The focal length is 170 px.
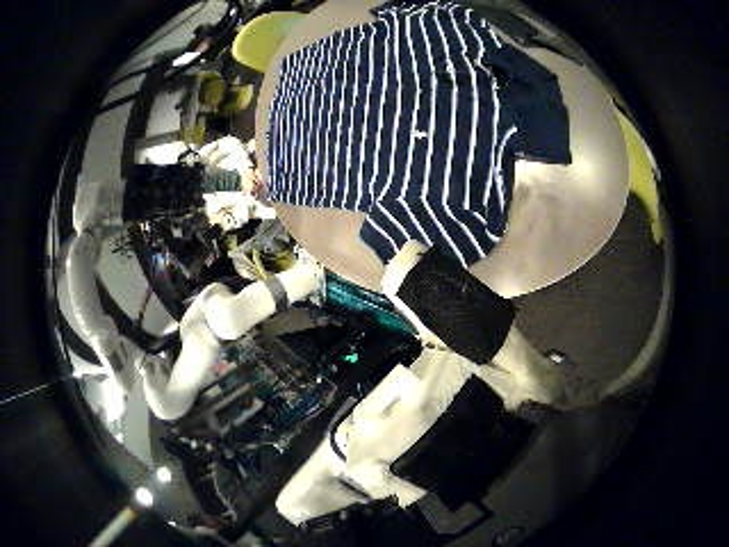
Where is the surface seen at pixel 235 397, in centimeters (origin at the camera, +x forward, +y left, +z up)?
(324.2, 330.0, -345.1)

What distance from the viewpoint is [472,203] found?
7.42 inches

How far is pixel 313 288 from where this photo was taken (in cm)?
50.1

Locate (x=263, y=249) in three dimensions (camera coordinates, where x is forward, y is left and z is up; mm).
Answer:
(1441, 872, 180)

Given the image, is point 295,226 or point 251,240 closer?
point 295,226

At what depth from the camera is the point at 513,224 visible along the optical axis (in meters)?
0.171

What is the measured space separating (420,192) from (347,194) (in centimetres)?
13.4

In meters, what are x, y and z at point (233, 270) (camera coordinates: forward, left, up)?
(1.347, 1.137, -0.007)

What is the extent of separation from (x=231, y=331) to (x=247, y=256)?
4.521ft

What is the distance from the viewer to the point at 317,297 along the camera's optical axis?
1.807 feet

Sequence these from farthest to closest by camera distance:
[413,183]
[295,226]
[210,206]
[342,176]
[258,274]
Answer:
[258,274]
[210,206]
[295,226]
[342,176]
[413,183]

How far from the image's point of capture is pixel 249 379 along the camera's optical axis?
12.197 ft

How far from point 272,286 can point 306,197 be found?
233mm

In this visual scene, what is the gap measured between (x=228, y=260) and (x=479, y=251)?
180.3 centimetres

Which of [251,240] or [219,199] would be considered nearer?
[219,199]

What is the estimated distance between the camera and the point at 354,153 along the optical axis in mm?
262

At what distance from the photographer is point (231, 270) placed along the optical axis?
1.332 metres

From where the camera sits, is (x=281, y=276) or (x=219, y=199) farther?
(x=219, y=199)

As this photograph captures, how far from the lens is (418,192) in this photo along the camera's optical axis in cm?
22.7

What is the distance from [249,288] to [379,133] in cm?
42.9

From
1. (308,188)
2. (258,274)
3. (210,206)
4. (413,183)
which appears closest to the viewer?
(413,183)

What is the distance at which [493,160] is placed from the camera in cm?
15.3

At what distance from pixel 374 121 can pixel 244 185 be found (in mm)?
834
